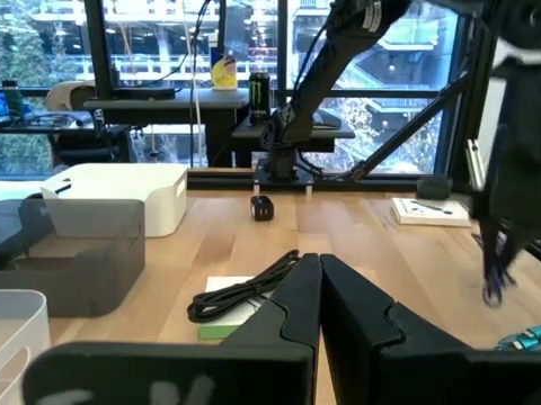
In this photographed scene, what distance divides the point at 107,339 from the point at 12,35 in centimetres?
345.9

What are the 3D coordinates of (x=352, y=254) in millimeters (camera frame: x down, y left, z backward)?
(72, -113, -502)

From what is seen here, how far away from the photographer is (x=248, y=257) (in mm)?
495

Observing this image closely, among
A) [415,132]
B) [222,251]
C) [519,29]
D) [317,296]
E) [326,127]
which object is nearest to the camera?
[317,296]

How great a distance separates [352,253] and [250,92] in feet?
2.436

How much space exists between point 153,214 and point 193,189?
9.51 inches

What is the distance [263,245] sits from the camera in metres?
0.528

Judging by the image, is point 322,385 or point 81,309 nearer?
point 322,385

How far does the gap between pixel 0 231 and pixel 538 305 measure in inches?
25.33

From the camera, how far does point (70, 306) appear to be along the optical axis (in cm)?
36.6

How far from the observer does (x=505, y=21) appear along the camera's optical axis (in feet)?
1.077

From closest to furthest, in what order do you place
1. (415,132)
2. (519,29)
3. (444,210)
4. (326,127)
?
(519,29)
(444,210)
(415,132)
(326,127)

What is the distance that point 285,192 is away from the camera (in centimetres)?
74.9

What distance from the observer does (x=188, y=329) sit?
35.8 centimetres

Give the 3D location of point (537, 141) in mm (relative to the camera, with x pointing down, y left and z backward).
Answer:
(-55, -237, -318)

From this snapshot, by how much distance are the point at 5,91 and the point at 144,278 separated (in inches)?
87.47

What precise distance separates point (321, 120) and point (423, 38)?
266.2cm

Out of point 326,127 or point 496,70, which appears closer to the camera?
point 496,70

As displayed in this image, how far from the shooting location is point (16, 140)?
3161mm

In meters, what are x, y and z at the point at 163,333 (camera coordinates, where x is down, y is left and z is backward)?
(0.127, 0.103, -0.351)

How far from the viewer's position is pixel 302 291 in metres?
0.077

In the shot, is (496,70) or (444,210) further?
(444,210)

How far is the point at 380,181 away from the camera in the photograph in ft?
2.519
